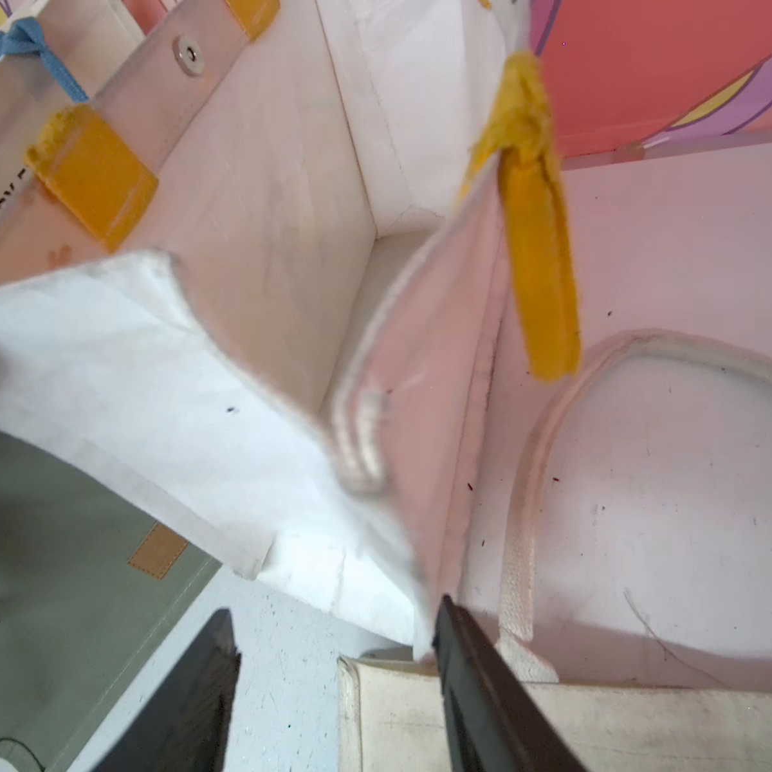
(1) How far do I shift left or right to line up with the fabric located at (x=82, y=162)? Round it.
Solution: The left/right displacement of the fabric located at (x=82, y=162) relative to the tool tip is 0.10m left.
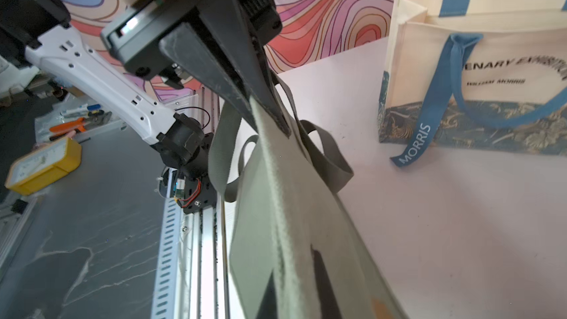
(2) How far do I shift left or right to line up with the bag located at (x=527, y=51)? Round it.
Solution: The left/right displacement of the bag located at (x=527, y=51) relative to the tool tip is 0.32m right.
